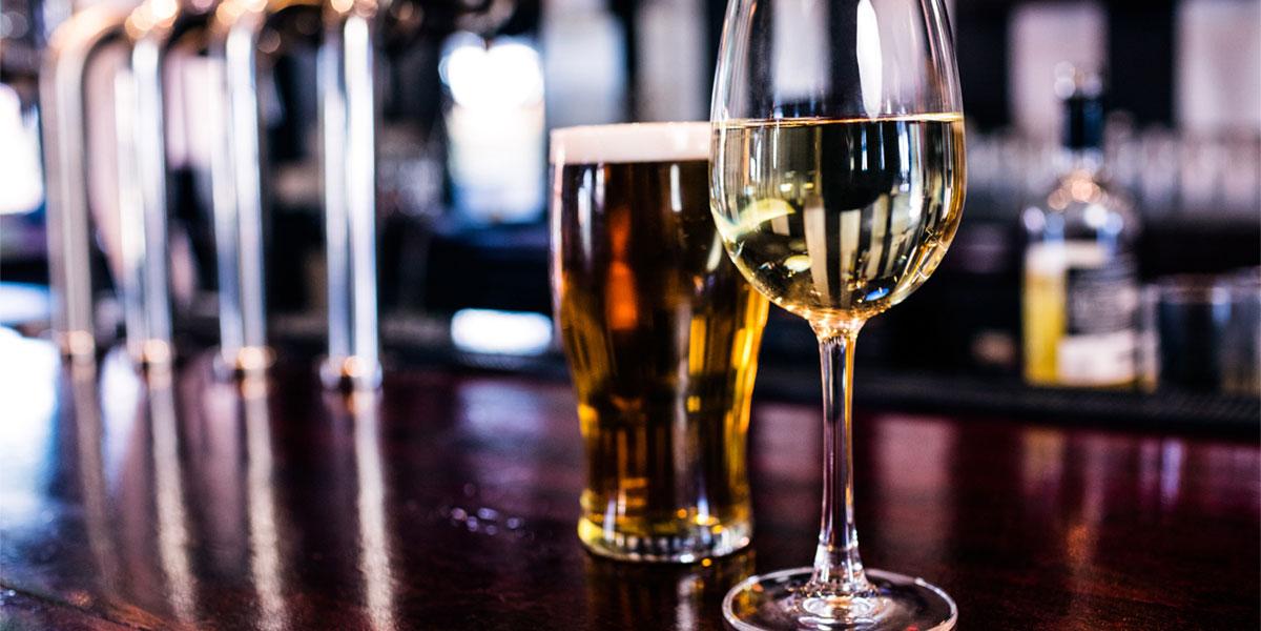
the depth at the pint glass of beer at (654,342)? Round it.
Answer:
78 centimeters
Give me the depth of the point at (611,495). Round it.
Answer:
79 centimeters
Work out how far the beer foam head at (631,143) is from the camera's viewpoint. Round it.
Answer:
77 centimeters
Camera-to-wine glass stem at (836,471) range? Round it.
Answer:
70 centimeters
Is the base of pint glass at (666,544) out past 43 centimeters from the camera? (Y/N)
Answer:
Y
